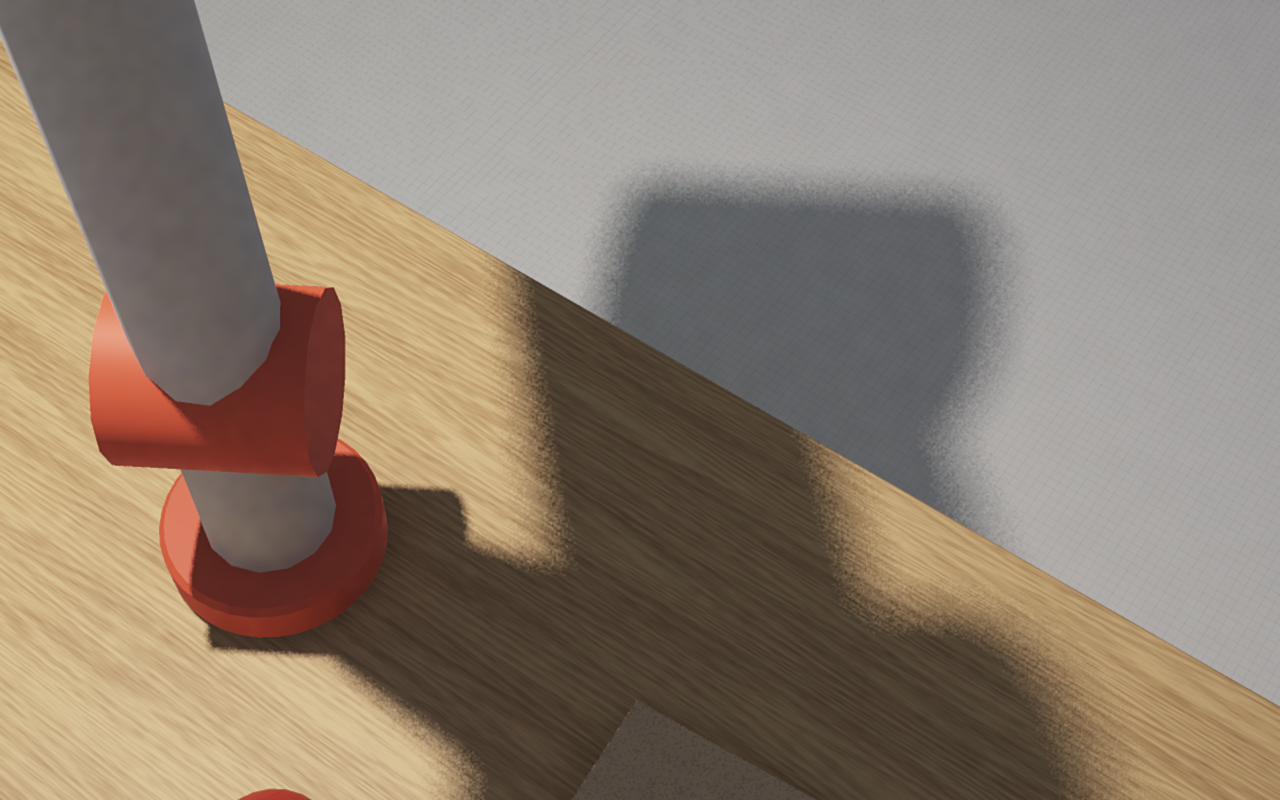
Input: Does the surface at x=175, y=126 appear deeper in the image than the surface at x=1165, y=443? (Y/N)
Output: N
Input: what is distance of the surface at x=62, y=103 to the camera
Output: About 782 millimetres
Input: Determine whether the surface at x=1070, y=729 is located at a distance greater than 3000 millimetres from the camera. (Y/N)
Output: N
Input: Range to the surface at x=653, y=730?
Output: About 1088 millimetres
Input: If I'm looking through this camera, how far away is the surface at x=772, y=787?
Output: About 1068 millimetres
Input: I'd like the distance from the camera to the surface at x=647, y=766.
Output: About 1075 millimetres
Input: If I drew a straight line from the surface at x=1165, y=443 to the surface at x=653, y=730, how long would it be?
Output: About 1079 millimetres
